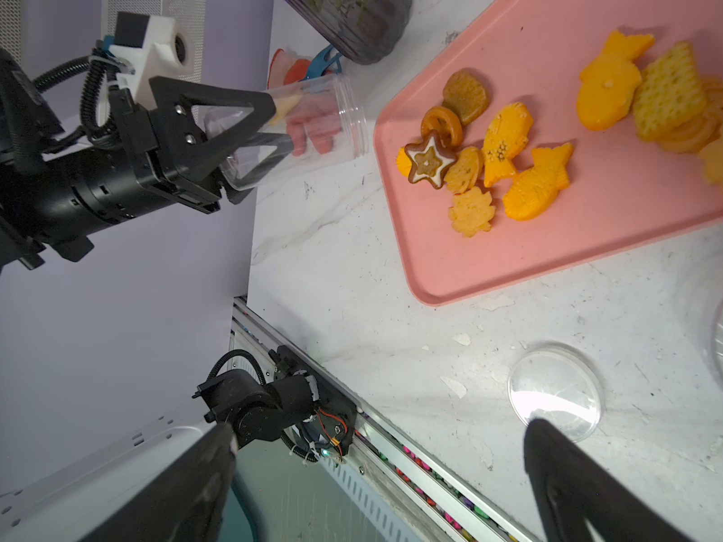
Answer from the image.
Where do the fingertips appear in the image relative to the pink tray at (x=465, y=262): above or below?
In the image, the fingertips are below the pink tray at (x=465, y=262).
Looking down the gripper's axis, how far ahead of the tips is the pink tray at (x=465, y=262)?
Looking down the gripper's axis, the fingertips are behind the pink tray at (x=465, y=262) by 20.3 centimeters.
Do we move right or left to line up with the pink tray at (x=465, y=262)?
From the hand's current position, the pink tray at (x=465, y=262) is to the right.
